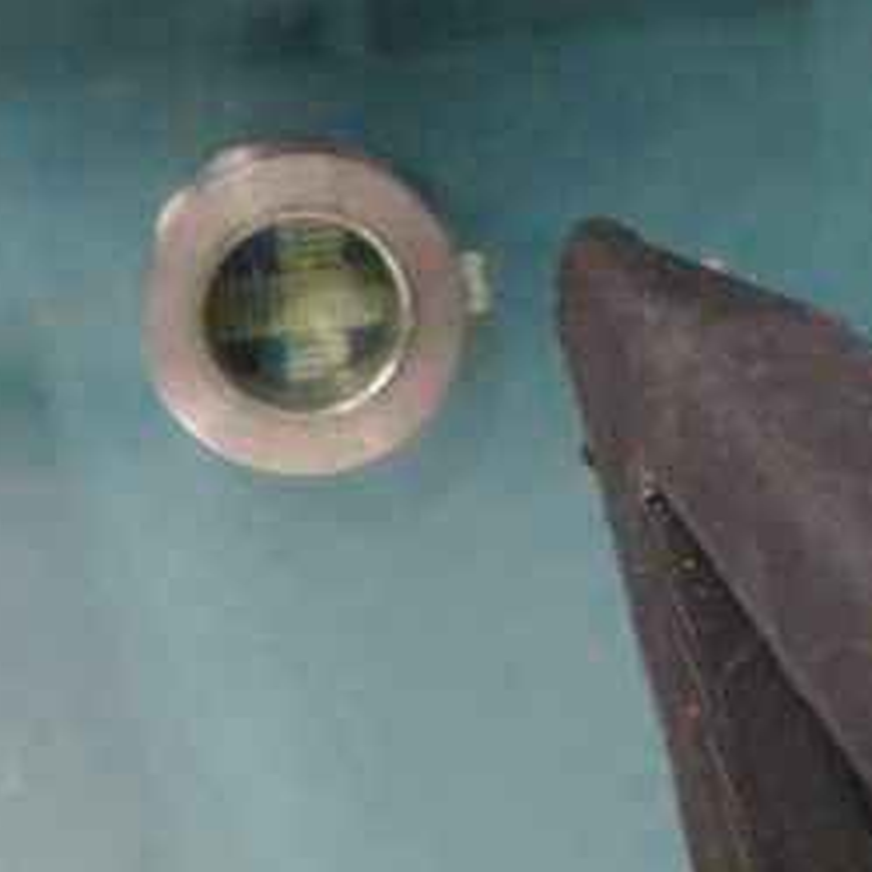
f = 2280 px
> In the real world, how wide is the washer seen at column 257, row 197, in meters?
My estimate is 0.025 meters.
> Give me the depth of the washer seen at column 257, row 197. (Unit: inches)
That's 6.8 inches.
